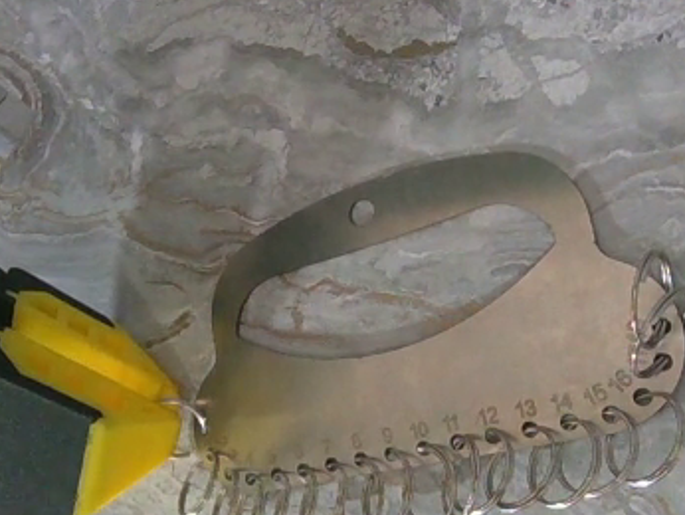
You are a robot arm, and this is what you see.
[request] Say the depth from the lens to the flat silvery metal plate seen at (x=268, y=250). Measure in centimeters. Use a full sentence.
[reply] The depth of the flat silvery metal plate seen at (x=268, y=250) is 24.7 centimeters.
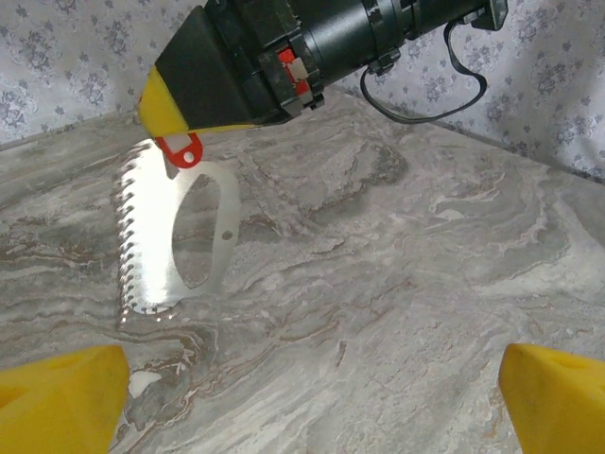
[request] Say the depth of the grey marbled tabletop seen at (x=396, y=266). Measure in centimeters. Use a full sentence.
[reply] The depth of the grey marbled tabletop seen at (x=396, y=266) is 37.1 centimeters.
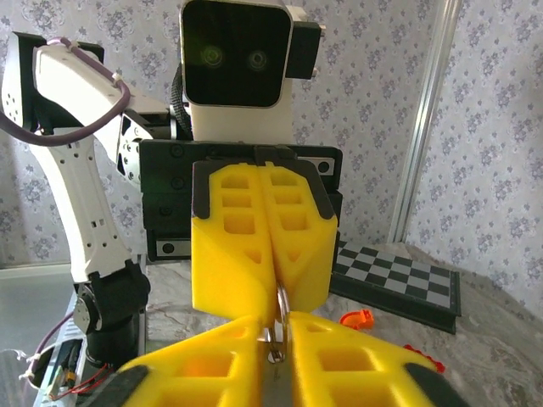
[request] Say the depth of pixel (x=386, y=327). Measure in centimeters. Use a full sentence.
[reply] The depth of pixel (x=386, y=327) is 60.3 centimeters.
